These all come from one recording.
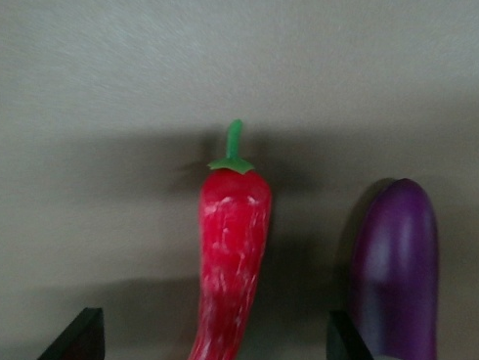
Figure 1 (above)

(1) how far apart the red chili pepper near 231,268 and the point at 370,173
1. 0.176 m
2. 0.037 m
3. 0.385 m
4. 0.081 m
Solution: 4. 0.081 m
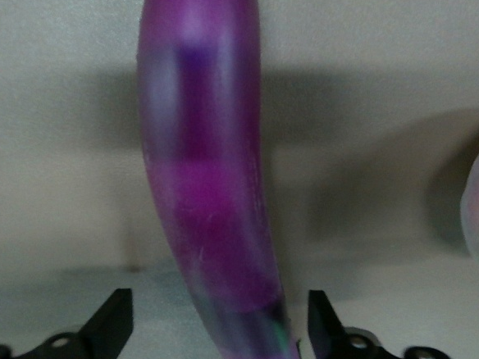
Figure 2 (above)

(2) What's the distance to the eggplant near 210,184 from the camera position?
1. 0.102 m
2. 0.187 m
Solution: 1. 0.102 m
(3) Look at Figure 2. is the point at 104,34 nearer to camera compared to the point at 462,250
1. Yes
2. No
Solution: 1. Yes
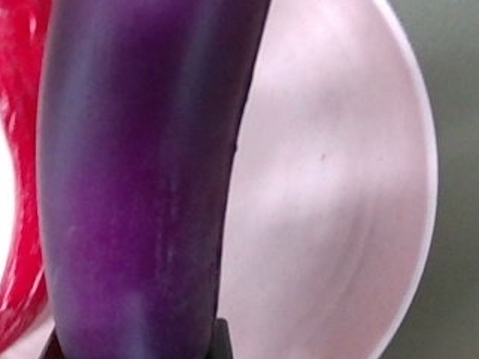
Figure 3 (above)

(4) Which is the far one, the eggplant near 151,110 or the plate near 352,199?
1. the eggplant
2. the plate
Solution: 2. the plate
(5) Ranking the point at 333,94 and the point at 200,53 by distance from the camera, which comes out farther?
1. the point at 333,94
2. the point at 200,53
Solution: 1. the point at 333,94
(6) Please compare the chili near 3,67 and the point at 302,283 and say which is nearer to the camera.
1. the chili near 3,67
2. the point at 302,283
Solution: 1. the chili near 3,67
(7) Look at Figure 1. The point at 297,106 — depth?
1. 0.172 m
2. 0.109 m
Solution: 1. 0.172 m
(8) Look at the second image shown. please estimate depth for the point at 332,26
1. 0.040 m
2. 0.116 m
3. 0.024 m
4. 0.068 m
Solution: 2. 0.116 m
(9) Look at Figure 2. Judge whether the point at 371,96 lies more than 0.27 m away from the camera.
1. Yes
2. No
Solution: 2. No
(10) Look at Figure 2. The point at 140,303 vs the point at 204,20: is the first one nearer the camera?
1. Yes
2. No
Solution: 2. No
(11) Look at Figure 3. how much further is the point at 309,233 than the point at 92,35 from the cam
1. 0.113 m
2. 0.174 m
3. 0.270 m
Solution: 1. 0.113 m
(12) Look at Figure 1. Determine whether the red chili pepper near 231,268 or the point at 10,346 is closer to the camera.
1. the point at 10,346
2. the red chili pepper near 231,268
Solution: 2. the red chili pepper near 231,268
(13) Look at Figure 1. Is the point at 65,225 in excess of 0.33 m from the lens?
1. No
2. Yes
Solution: 1. No
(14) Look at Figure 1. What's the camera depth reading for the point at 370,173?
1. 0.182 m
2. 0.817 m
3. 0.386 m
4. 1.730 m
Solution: 1. 0.182 m
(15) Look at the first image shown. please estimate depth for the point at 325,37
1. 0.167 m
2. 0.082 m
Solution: 1. 0.167 m
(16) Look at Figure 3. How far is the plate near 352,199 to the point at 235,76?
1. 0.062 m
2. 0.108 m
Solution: 2. 0.108 m
